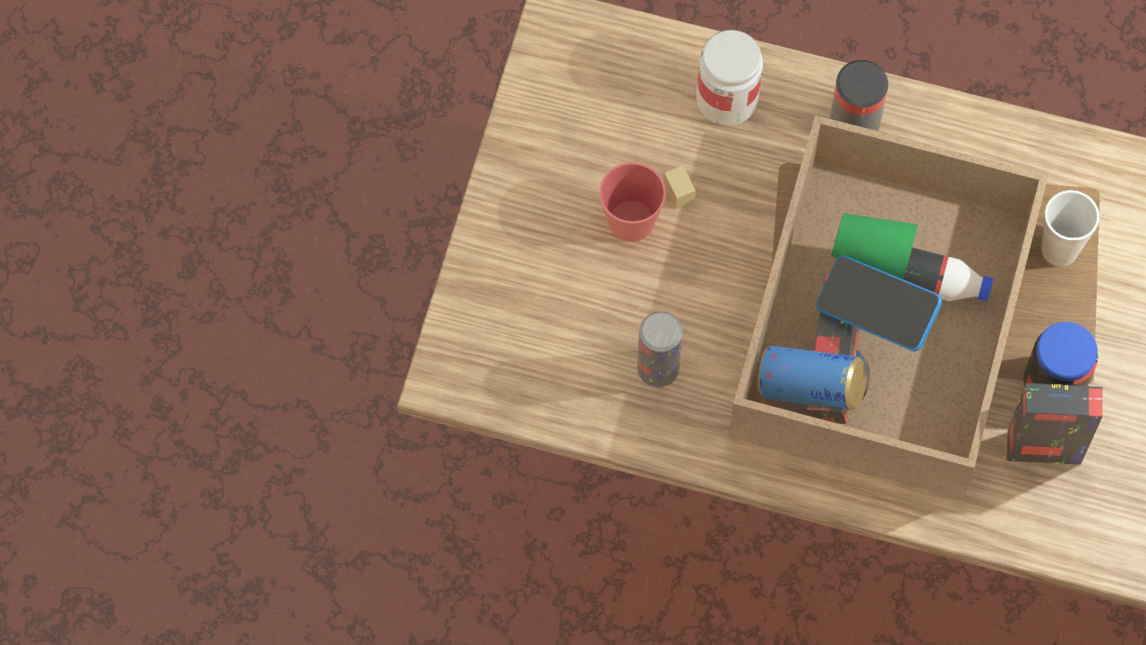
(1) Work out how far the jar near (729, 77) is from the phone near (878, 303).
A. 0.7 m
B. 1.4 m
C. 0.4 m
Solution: C
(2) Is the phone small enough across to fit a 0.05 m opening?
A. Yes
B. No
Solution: B
